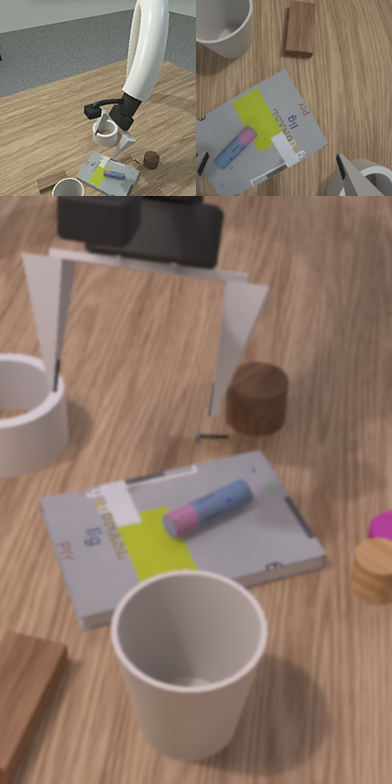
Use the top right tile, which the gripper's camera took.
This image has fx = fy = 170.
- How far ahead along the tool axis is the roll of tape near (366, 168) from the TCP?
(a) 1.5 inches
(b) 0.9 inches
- a
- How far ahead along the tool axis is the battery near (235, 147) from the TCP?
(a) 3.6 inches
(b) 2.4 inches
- b
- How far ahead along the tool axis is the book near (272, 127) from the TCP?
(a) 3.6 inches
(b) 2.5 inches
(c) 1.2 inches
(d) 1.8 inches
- a
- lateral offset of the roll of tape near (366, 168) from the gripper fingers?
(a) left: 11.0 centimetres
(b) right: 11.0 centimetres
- b
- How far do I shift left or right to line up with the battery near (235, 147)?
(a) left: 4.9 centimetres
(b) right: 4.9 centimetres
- a
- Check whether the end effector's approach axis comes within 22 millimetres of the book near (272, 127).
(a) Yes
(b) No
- b
